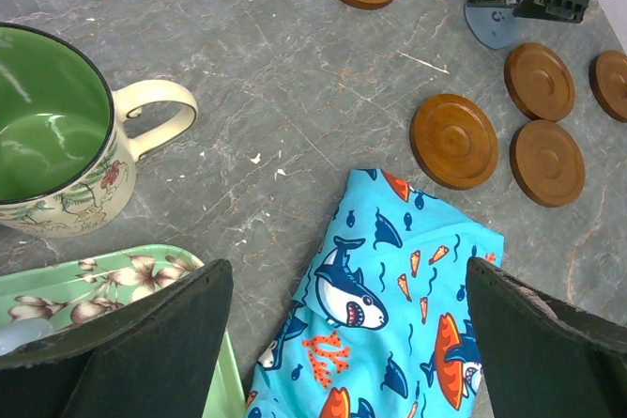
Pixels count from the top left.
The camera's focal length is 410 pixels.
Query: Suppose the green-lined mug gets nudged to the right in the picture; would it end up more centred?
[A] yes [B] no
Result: A
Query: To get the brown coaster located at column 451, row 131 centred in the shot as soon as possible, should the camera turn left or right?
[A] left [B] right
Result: B
